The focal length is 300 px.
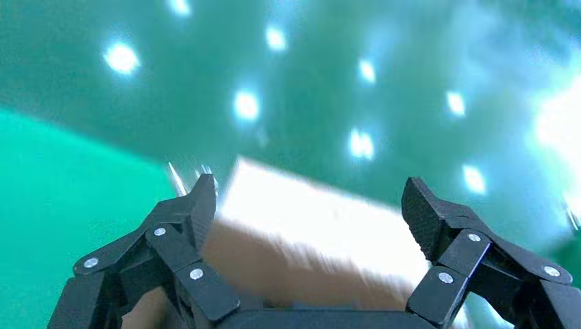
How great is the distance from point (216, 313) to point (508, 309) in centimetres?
9.1

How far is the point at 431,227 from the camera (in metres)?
0.12

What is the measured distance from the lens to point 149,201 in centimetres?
45.0

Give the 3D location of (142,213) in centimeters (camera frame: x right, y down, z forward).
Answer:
(-22.3, 6.8, 44.3)

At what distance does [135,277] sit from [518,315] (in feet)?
0.39

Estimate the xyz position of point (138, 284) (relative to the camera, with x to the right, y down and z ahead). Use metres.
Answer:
(-0.050, 0.038, 0.096)

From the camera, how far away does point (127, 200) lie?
44.4cm

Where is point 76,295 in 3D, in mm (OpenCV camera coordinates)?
(-55, 33, 75)

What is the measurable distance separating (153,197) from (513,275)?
1.503 ft

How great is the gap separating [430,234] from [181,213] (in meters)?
0.10

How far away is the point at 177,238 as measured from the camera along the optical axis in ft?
0.31

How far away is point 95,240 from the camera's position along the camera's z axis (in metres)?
0.41

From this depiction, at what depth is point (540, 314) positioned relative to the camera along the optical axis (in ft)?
0.26

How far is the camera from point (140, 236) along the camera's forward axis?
99mm

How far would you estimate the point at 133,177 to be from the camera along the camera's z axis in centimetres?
45.9

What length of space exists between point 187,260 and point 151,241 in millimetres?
17

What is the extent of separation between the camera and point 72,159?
0.45 meters
